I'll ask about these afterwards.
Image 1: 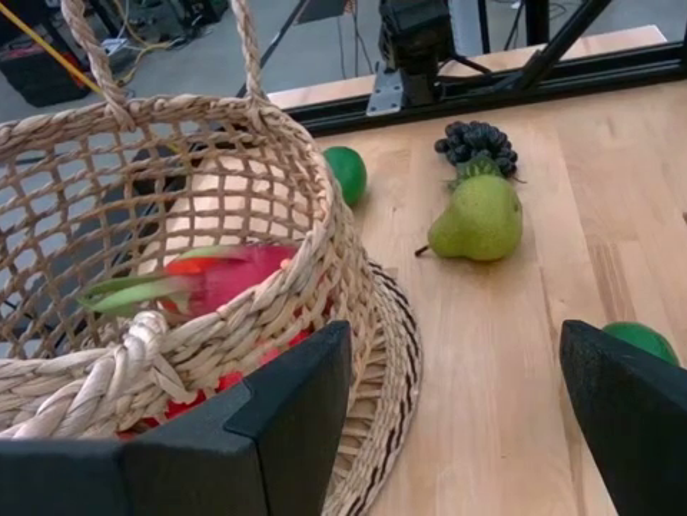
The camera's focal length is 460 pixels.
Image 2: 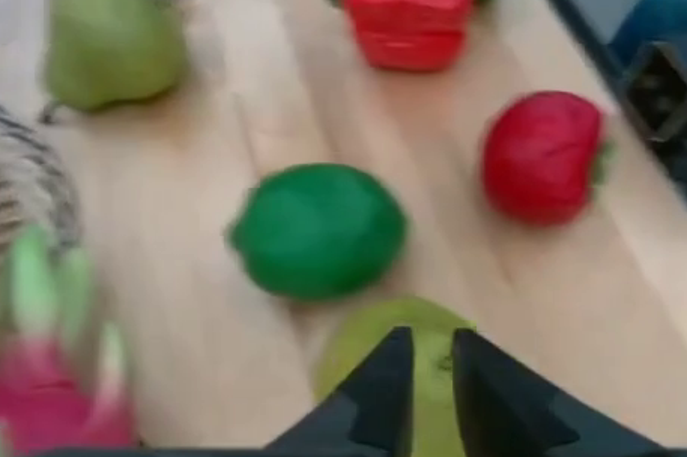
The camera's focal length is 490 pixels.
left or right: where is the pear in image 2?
left
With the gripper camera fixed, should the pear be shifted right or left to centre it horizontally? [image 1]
left
